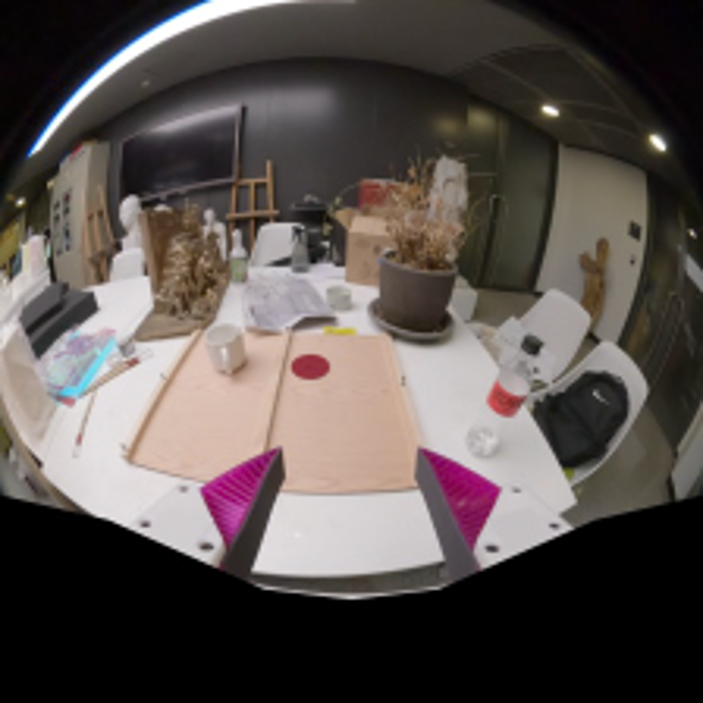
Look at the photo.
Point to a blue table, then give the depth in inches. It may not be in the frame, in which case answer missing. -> missing
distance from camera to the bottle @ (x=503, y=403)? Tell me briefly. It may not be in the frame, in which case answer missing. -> 14.8 inches from the camera.
